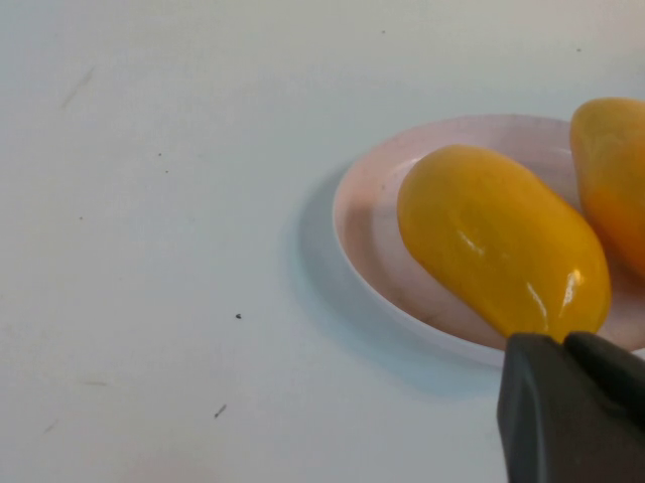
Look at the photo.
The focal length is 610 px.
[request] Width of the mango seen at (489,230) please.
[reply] 6.0cm.
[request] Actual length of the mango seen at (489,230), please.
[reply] 10.9cm.
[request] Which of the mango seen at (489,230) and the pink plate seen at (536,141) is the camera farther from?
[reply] The pink plate.
